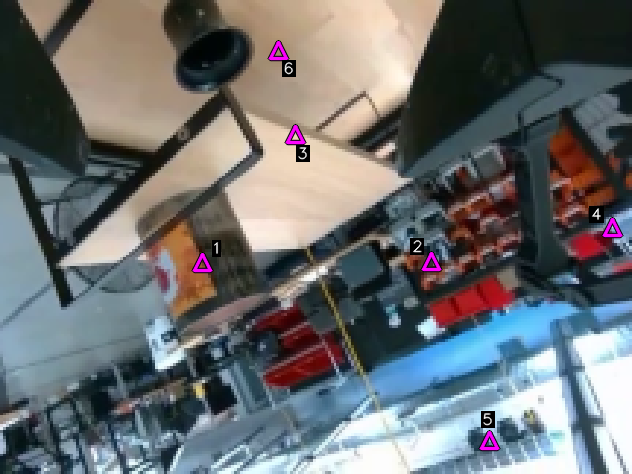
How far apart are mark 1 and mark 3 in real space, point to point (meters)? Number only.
0.11

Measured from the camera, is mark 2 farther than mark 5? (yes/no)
No

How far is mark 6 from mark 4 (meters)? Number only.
2.65

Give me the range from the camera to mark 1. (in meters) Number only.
0.29

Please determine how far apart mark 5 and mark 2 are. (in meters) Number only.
2.61

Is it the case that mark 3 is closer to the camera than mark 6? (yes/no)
Yes

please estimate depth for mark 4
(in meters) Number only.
2.48

